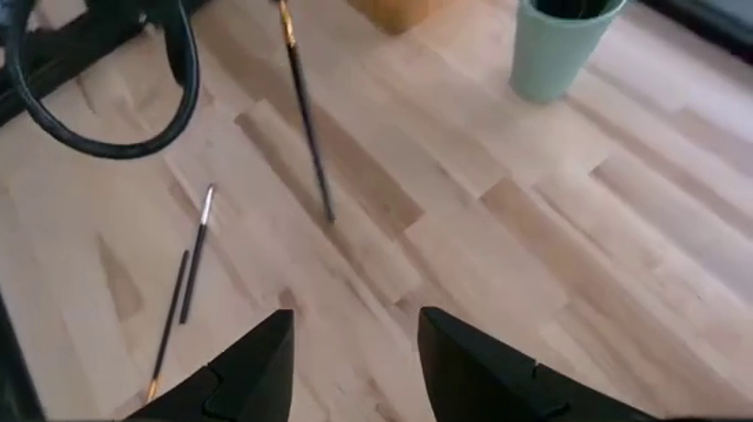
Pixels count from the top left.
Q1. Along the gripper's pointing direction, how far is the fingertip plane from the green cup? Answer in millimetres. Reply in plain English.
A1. Approximately 301 mm.

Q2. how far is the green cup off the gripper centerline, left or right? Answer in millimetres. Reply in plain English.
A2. About 181 mm to the right, I think.

